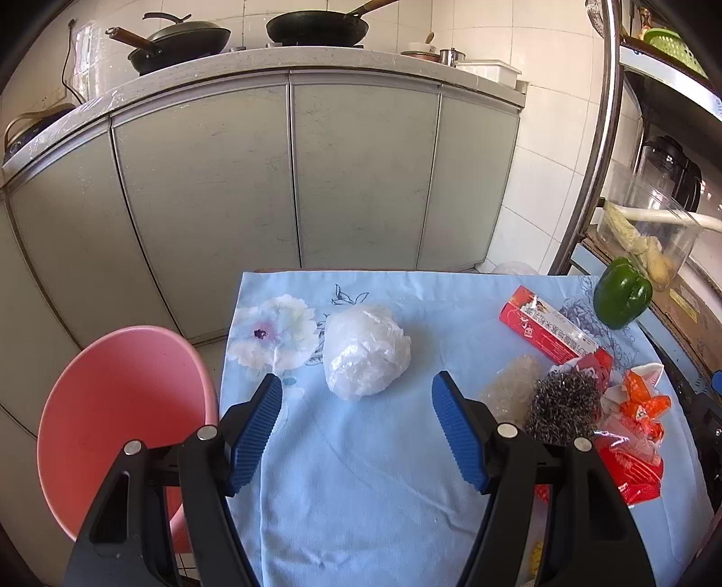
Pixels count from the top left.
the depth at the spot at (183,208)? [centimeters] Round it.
51
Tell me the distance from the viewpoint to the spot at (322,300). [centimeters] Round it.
26
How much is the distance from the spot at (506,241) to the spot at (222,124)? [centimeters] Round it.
103
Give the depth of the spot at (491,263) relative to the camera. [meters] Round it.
1.09
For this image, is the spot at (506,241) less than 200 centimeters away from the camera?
yes
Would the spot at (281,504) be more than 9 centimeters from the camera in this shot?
yes
